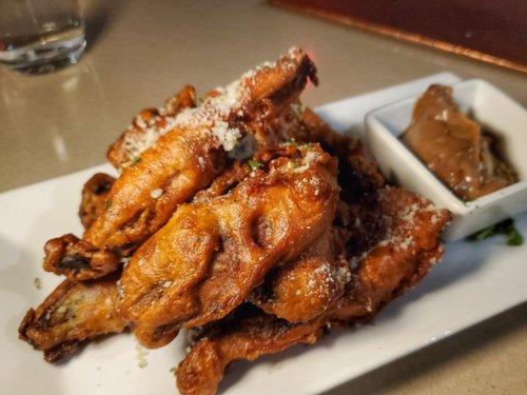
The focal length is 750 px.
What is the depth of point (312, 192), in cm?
25.6
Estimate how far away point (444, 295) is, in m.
0.295
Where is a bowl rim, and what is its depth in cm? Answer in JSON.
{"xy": [438, 183], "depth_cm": 30.9}
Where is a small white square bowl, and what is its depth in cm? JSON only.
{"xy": [516, 146], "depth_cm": 34.0}
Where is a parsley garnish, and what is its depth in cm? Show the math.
Position in the image: (500, 230)
Opposite edges: (467, 237), (520, 233)
Apparent size = sqrt((520 - 467)^2 + (237 - 233)^2) = 53 px
Physical size ≈ 2.3 cm
Depth = focal length * physical size / apparent size = 750 * 2.3 / 53 = 32.5 cm
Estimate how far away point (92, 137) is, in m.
0.430
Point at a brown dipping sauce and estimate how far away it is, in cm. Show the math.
Position in the image: (455, 146)
Opposite edges: (416, 102), (493, 191)
Apparent size = sqrt((493 - 416)^2 + (191 - 102)^2) = 118 px
Physical size ≈ 5.2 cm
Depth = focal length * physical size / apparent size = 750 * 5.2 / 118 = 33.1 cm
